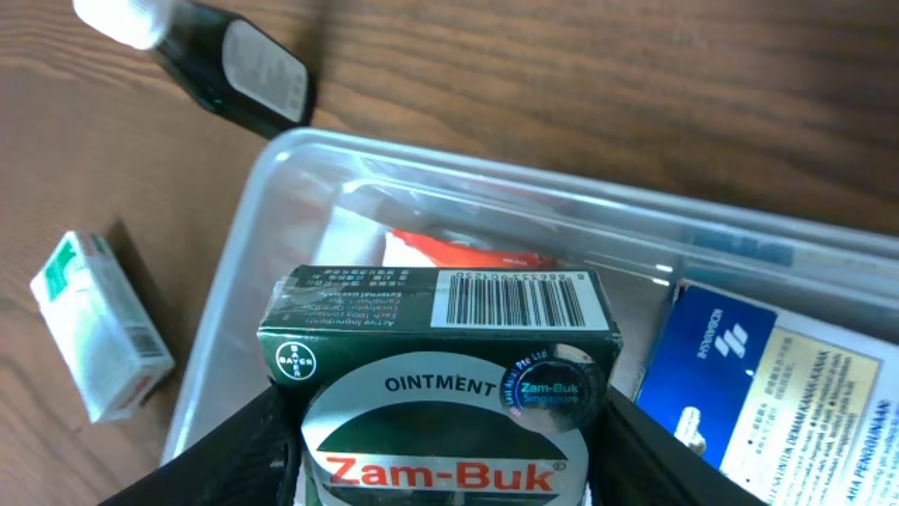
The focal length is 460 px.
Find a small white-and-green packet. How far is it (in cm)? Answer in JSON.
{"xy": [99, 326], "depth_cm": 27.4}
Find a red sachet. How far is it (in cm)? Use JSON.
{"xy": [464, 250], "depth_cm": 18.7}
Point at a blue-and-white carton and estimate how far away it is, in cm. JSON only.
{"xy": [759, 380], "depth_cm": 14.2}
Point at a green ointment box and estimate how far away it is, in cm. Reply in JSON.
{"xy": [450, 380], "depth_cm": 7.5}
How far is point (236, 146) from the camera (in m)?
0.293
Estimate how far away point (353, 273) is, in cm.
9.1
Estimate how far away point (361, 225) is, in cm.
18.3
